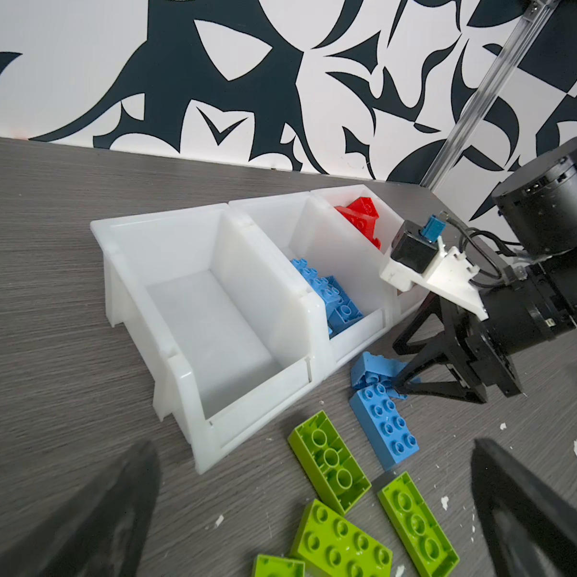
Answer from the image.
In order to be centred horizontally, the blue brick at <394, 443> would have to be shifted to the left.
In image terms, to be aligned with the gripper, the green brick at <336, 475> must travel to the left.
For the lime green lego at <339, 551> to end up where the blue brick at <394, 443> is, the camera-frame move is 5.4 cm right, 3.2 cm up and 7.1 cm forward.
